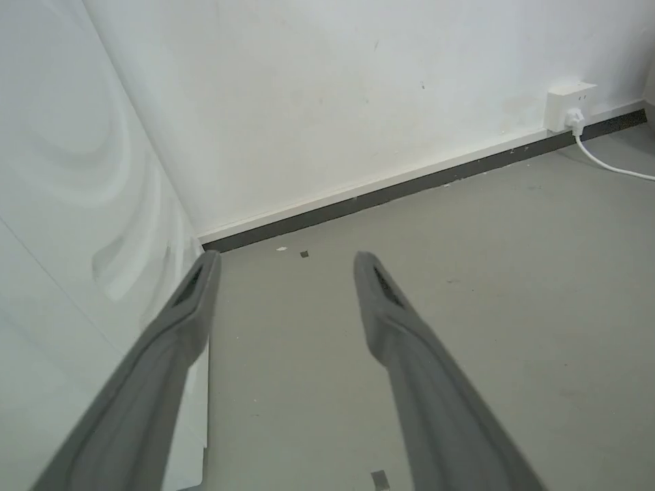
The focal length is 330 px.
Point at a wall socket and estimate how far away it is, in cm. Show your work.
Position in the image: (569, 97)
Edge pixels: (547, 103), (590, 110)
Span in the image = sqrt((590 - 547)^2 + (110 - 103)^2) = 44 px
True span: about 9.6 cm
Depth = focal length * true span / span in the image = 330 * 9.6 / 44 = 72.0 cm
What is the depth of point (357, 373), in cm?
51.5
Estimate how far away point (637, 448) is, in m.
0.349
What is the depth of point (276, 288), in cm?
70.7
